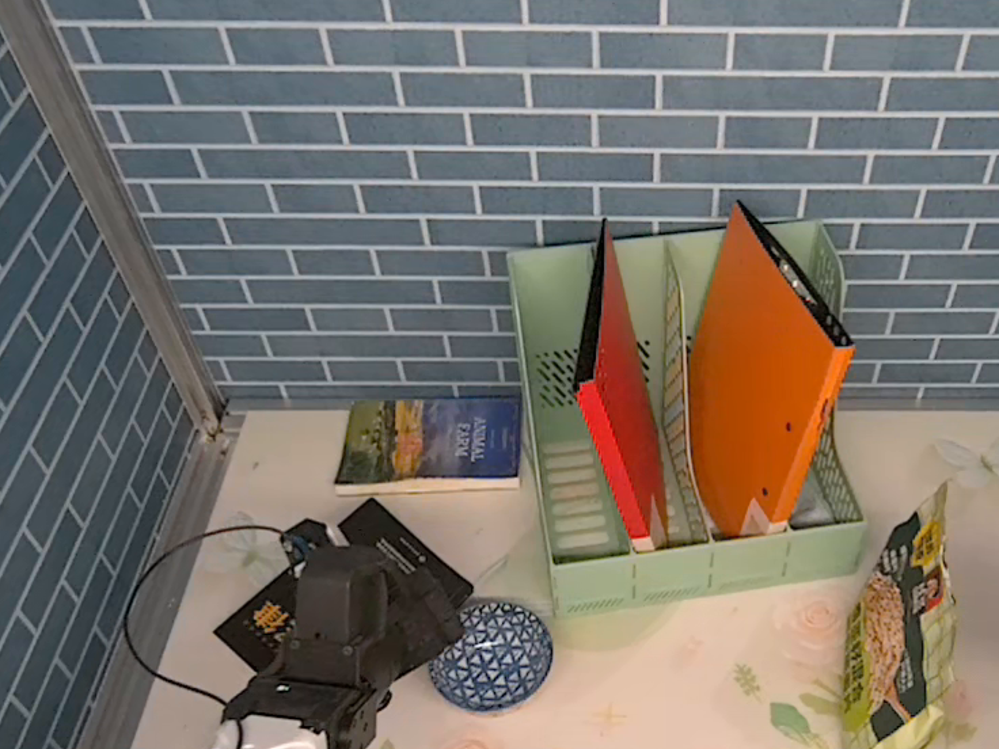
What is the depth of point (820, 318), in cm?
87.1
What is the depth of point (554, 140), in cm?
99.5
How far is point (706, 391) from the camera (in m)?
1.077
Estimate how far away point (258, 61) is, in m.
0.930
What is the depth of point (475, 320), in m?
1.167
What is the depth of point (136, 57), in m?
0.929
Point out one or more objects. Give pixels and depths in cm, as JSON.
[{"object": "landscape cover book", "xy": [390, 445], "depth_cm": 118.0}]
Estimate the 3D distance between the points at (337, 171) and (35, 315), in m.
0.313
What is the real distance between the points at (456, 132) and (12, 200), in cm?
40.1
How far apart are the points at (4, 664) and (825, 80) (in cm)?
91.0
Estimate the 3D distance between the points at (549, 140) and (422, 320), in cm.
28.5
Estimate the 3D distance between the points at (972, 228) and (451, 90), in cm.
56.1
